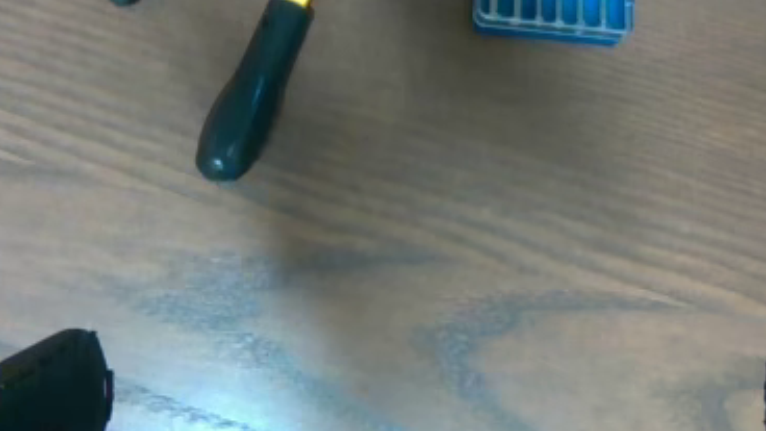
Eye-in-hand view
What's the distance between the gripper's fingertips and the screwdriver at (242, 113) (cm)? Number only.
18.6
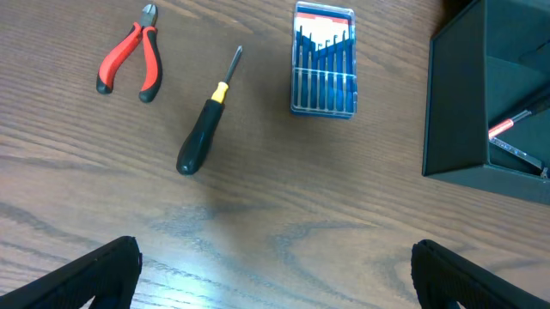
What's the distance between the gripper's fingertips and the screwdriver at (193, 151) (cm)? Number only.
18.4
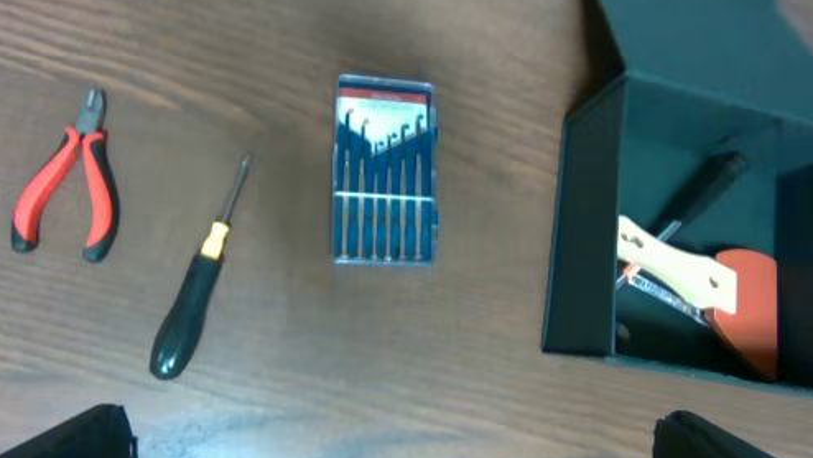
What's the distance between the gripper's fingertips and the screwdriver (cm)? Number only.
25.8
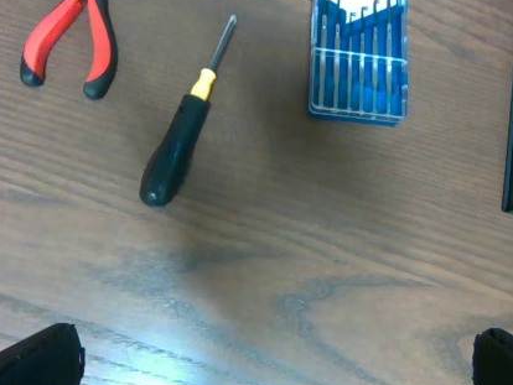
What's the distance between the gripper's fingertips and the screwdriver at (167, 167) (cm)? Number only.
18.2
